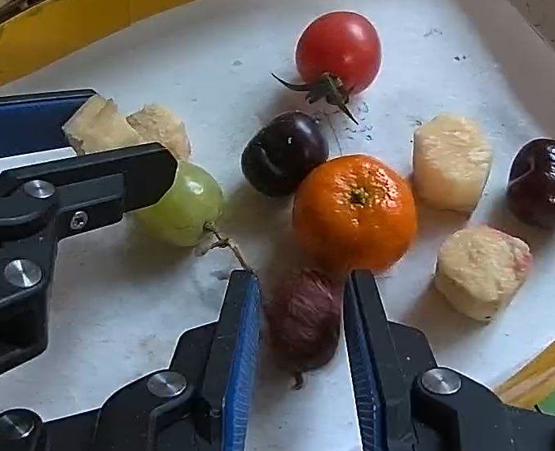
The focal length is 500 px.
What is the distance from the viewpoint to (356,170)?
0.138 metres

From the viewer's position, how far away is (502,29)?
19.3 centimetres

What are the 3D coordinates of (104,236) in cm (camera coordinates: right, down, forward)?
(-6.1, 0.5, 17.0)

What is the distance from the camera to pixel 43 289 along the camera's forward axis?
3.17 inches

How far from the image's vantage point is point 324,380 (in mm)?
142

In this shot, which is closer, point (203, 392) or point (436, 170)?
point (203, 392)

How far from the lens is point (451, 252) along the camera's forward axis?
13.7 cm

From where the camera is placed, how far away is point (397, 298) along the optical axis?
15.1cm

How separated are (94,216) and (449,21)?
0.554 ft

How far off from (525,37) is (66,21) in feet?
0.647

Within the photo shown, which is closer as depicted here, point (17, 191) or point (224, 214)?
point (17, 191)

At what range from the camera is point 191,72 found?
0.198 meters

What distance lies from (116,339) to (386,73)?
0.460ft

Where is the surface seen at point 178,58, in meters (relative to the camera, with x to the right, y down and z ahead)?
(-0.043, -0.070, 0.202)

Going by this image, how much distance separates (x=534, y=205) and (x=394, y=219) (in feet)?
0.162

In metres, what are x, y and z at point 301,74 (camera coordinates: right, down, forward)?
(0.008, -0.054, 0.176)

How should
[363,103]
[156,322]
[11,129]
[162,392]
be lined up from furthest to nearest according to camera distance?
[363,103], [156,322], [11,129], [162,392]

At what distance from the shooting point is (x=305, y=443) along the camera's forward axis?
13.4cm

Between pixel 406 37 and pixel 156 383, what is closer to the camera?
pixel 156 383

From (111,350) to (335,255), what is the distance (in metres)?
0.077

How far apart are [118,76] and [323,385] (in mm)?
149

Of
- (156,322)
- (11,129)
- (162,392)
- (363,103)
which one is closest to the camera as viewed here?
(162,392)

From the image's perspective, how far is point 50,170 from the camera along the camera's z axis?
0.110 meters
